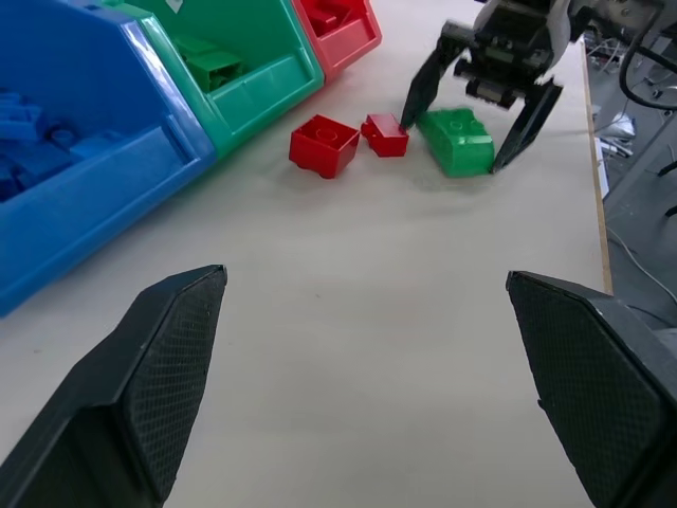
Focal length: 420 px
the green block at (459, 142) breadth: 0.04 meters
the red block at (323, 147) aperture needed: 0.04 meters
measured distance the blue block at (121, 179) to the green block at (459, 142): 0.20 meters
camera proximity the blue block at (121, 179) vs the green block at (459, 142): the blue block
